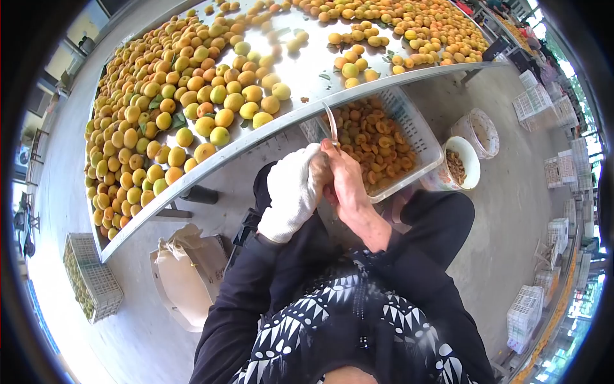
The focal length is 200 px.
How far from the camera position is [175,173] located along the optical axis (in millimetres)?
349

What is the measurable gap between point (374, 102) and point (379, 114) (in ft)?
0.26

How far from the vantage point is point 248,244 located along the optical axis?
29.2cm

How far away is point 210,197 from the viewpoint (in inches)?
28.47

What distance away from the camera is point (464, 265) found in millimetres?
813

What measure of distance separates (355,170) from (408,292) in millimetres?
209

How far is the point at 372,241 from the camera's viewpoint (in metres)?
0.28

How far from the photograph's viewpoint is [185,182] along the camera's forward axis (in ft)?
1.09

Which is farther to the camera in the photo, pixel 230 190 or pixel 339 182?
pixel 230 190

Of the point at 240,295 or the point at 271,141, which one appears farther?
the point at 271,141

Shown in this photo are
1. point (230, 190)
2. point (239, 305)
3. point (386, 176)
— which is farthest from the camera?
point (230, 190)

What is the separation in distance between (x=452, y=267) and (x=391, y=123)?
818 mm

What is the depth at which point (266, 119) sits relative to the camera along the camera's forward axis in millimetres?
368

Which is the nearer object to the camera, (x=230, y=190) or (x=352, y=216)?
(x=352, y=216)

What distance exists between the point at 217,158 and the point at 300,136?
532mm

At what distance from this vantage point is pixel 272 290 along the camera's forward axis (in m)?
0.41

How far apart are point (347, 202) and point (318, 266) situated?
0.643ft

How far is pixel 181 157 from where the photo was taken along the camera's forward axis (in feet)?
1.20

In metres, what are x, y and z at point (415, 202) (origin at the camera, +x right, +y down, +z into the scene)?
(0.322, -0.007, 0.567)

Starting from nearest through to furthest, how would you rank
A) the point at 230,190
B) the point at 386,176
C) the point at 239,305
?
the point at 239,305, the point at 386,176, the point at 230,190

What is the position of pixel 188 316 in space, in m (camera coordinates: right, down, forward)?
(-0.415, 0.369, 0.476)

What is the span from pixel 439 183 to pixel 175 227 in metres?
1.25

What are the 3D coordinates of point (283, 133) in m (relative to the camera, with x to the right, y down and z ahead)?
(-0.136, -0.309, 0.820)
